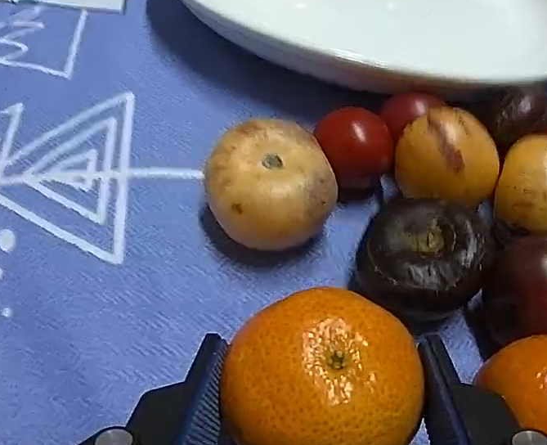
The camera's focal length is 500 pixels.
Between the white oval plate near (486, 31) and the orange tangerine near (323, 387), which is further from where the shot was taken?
The white oval plate
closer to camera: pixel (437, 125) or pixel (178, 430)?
Pixel (178, 430)
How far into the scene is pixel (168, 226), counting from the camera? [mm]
173mm
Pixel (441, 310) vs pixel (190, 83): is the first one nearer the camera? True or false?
True
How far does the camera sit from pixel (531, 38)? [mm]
264mm
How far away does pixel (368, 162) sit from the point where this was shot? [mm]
172mm
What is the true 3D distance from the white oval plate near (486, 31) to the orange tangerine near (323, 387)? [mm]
254mm
